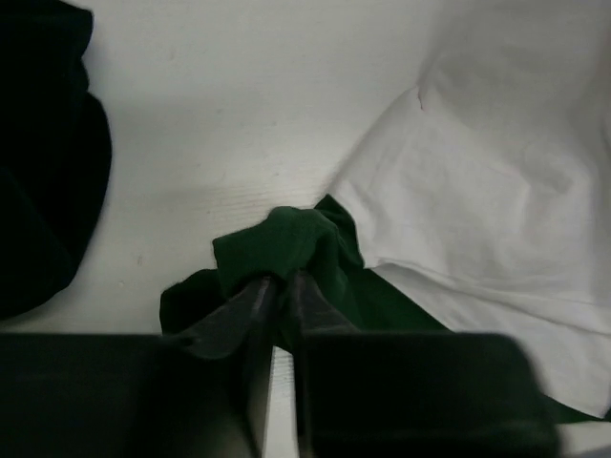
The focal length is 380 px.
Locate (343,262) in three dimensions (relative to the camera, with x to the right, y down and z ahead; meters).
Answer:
(0.031, 0.021, 0.262)

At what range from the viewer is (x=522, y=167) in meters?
0.304

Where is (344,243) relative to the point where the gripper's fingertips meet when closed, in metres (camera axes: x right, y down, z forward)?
(0.037, -0.009, 0.110)

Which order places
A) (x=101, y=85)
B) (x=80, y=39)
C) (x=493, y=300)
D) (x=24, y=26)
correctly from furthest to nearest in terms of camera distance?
1. (x=493, y=300)
2. (x=101, y=85)
3. (x=80, y=39)
4. (x=24, y=26)

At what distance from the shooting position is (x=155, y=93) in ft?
0.865

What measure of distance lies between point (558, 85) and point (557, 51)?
0.030 m

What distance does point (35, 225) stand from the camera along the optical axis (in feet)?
0.589

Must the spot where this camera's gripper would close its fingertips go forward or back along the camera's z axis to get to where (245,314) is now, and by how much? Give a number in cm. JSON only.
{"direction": "back", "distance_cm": 5.5}

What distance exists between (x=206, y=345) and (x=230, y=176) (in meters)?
0.208

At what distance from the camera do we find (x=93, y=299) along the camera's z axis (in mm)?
250

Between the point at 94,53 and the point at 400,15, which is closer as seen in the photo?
the point at 94,53

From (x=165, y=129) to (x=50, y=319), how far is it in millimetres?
149

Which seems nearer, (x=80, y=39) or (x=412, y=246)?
(x=80, y=39)

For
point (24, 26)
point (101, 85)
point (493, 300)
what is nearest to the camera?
point (24, 26)

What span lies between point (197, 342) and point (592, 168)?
36.1 centimetres

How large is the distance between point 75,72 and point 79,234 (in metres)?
0.097

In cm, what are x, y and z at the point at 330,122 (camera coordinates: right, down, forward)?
(2.4, -8.3, 28.2)

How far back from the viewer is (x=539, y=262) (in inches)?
11.86

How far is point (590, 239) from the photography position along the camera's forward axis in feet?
1.018

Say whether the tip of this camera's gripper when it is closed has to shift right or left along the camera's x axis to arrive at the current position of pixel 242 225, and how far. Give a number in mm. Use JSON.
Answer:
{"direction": "left", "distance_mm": 35}

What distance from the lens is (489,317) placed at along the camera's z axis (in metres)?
0.291

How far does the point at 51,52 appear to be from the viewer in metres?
0.193

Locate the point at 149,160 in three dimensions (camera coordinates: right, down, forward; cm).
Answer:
(-10.4, -5.0, 26.1)

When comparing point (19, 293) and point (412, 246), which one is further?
point (412, 246)

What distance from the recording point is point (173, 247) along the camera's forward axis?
0.260 m

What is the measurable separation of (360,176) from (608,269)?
228 millimetres

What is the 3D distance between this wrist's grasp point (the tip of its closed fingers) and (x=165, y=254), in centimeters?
13.9
